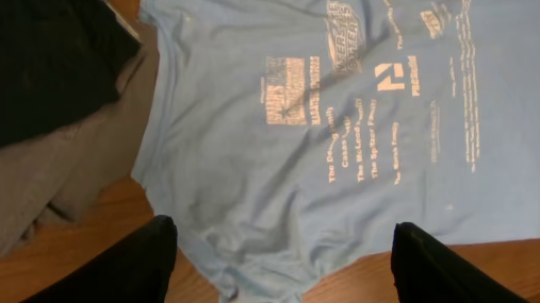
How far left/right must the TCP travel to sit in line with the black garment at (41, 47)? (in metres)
0.191 metres left.
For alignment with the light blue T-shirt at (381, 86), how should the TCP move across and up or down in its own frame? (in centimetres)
12.8 centimetres right and 10.2 centimetres down.
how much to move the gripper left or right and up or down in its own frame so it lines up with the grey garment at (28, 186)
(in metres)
0.227 metres left and 0.119 metres down.
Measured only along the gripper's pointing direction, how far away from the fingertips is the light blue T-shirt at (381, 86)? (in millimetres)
365 millimetres.
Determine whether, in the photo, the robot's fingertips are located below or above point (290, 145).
Below.
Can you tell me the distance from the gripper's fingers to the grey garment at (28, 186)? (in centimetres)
30.7 centimetres.
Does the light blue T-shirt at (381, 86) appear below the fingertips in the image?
No.
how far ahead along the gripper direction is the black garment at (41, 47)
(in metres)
0.191 metres.
